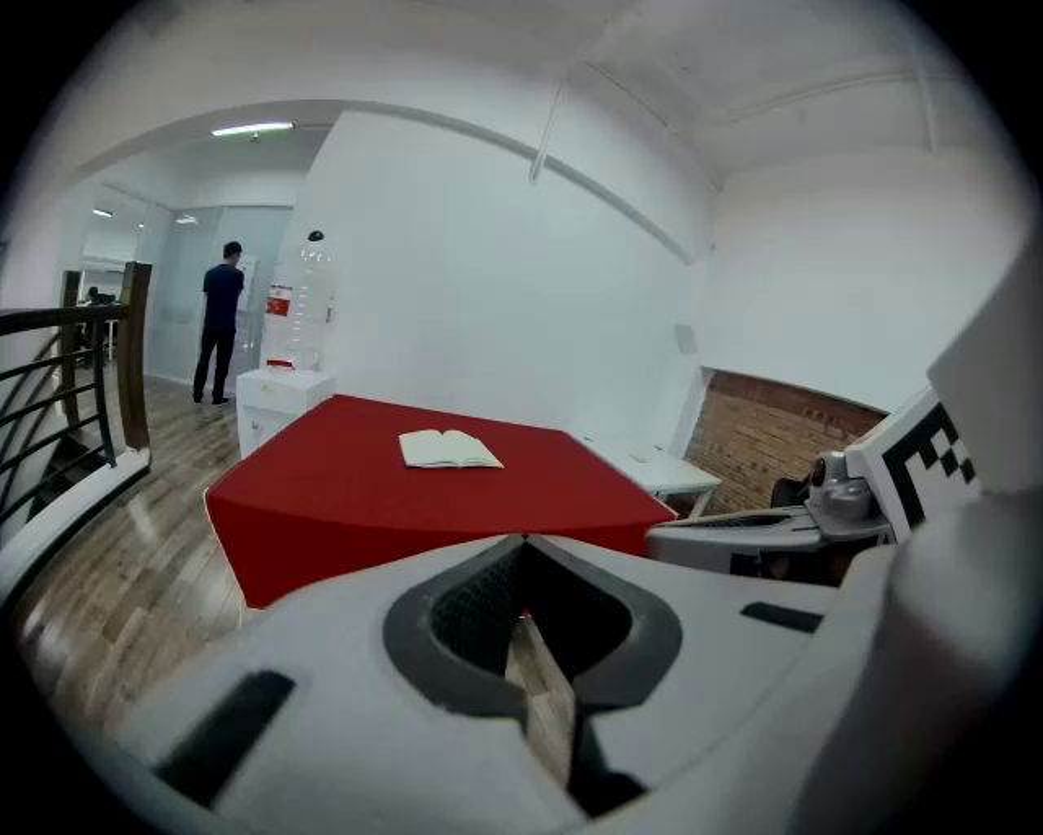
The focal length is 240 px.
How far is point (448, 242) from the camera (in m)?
0.938
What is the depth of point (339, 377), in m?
0.949
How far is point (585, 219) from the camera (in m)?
1.097
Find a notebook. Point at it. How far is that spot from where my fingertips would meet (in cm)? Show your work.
Where the fingertips would meet: at (539, 530), depth ≈ 11.0 cm
Notebook: at (450, 450), depth ≈ 72.2 cm
Forward = object depth − fingertip depth = 72.2 − 11.0 = 61.2 cm
Right of the fingertips ≈ -22.4 cm
Down from the fingertips ≈ 4.9 cm
Straight-line distance = √(forward² + right² + down²) = √(61.2² + (-22.4)² + 4.9²) = 65.4 cm
